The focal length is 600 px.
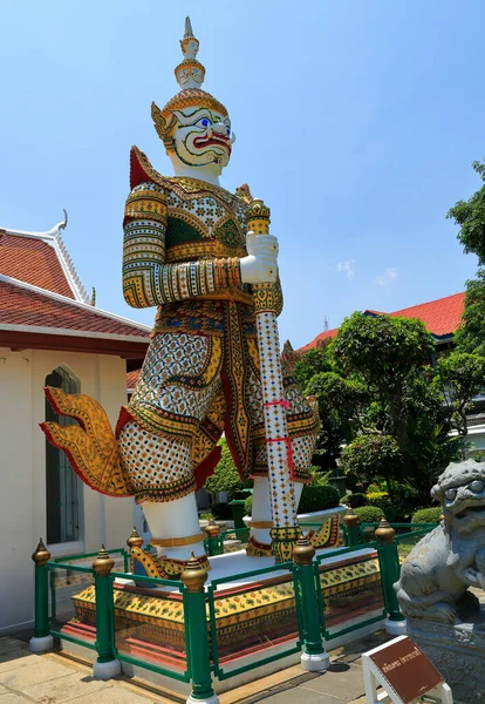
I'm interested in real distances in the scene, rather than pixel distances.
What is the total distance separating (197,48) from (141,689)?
5.66m

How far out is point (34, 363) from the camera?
6520 millimetres

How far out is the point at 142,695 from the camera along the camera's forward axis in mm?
3891

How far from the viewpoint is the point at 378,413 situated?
48.4 ft

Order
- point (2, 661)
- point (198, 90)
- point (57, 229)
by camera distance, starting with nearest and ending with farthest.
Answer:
1. point (2, 661)
2. point (198, 90)
3. point (57, 229)

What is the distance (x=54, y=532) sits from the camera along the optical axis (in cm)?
729

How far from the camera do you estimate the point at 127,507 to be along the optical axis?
694 centimetres

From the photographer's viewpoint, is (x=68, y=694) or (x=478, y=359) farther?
(x=478, y=359)

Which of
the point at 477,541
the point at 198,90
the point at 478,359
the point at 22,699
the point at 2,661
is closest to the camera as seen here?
the point at 477,541

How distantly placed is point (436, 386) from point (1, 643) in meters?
11.7

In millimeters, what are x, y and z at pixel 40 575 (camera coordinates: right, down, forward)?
(-1748, 1931, 5156)

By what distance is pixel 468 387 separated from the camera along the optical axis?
46.4 ft

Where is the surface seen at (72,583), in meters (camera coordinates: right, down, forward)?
(-1.44, 1.95, 5.04)

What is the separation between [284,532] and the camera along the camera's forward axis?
464 cm

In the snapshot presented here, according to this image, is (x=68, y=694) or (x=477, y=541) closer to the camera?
(x=477, y=541)

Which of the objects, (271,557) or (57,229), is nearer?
(271,557)

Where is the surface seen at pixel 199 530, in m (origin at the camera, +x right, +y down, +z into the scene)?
(-0.34, 1.40, 4.68)

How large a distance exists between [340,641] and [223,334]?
261 cm

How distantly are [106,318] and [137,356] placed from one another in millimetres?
585

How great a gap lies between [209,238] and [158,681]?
3.42 m

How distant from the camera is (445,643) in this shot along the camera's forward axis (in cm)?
333

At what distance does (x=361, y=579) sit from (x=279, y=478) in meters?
1.17

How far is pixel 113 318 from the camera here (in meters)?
7.14
